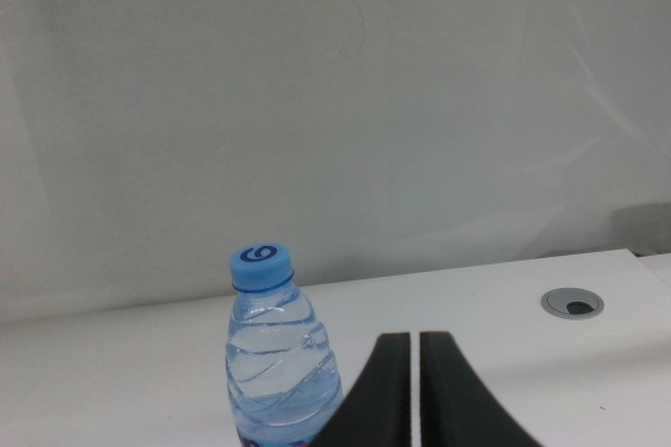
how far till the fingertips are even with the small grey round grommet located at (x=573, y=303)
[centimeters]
37.7 cm
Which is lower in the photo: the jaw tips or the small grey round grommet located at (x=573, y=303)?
the jaw tips
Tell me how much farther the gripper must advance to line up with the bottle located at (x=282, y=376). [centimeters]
14.2 cm
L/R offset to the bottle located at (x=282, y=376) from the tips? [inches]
2.5 in to the left
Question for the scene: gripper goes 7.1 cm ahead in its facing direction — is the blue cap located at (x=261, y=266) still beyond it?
yes
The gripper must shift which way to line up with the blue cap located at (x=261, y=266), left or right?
left
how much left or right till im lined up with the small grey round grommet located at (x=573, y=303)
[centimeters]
16.0 cm to the right
